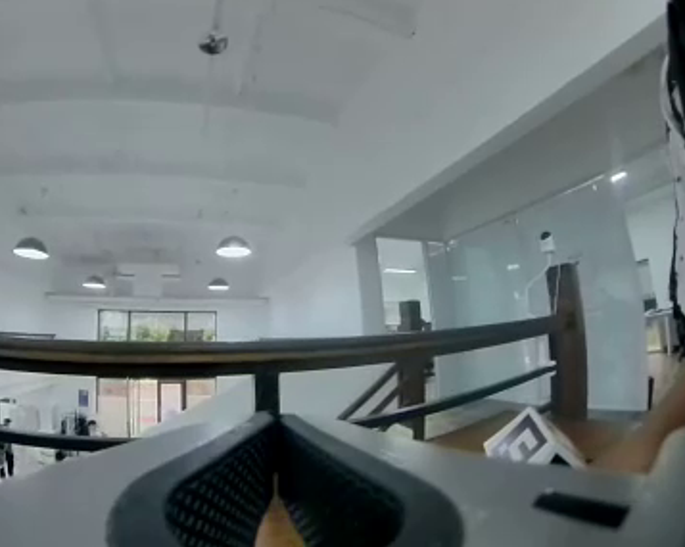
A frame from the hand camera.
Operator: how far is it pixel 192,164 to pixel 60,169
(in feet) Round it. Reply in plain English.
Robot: ~7 ft
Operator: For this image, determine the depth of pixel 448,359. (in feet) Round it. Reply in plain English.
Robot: Estimated at 14 ft.
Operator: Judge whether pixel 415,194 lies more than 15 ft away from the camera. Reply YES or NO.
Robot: NO
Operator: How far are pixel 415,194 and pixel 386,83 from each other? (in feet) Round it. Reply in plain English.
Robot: About 4 ft, straight-line.
